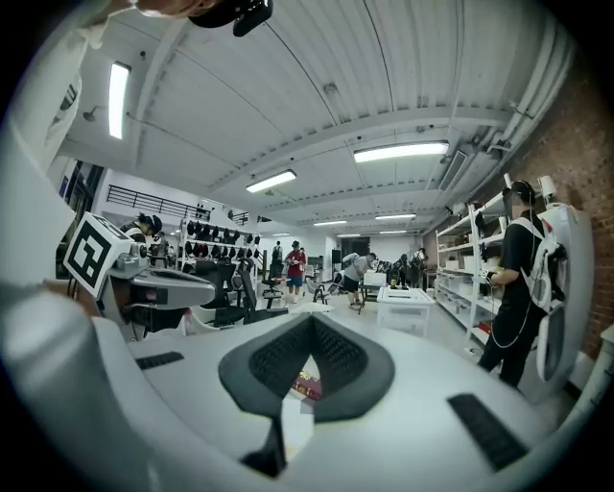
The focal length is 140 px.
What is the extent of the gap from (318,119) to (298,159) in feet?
2.884

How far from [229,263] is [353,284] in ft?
9.421

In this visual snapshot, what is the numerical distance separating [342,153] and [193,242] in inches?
129.61

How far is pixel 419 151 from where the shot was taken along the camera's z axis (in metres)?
1.327

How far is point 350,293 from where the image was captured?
3.412 m

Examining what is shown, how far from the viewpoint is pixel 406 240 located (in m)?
4.678

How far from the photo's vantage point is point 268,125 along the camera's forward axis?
5.165ft

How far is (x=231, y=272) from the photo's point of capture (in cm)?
288.8

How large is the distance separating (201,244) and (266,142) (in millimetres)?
2394

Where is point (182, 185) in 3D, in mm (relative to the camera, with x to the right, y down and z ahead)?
(-3224, -1411, 2795)

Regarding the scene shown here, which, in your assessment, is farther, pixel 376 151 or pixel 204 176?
pixel 204 176

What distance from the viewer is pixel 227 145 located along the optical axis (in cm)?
187.4

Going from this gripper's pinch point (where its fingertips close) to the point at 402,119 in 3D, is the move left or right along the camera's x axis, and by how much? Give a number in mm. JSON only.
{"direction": "right", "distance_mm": 1016}

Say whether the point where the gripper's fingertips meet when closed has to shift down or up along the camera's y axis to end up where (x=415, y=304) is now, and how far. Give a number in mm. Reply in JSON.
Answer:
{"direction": "down", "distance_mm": 570}

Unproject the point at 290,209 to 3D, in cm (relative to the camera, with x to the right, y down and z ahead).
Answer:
(-65.0, -103.9, 445.1)

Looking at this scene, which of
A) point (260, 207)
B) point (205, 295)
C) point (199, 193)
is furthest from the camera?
point (260, 207)

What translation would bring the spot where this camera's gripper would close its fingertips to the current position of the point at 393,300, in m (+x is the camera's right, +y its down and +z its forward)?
(0.881, 0.561, 1.236)

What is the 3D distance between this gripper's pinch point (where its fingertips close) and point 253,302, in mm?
1683

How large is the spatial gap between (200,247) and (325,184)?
3105 mm

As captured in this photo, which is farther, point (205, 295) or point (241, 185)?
point (241, 185)

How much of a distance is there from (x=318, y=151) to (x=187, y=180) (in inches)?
126.21

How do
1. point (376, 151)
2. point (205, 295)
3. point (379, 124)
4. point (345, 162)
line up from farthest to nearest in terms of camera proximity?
point (345, 162) → point (376, 151) → point (379, 124) → point (205, 295)

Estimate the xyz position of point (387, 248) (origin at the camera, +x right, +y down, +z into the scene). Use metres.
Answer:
(2.825, 0.236, 4.998)

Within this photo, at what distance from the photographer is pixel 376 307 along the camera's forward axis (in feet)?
10.649

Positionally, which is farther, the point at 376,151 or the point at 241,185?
the point at 241,185

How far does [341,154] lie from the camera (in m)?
2.145

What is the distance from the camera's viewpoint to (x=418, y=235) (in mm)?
4483
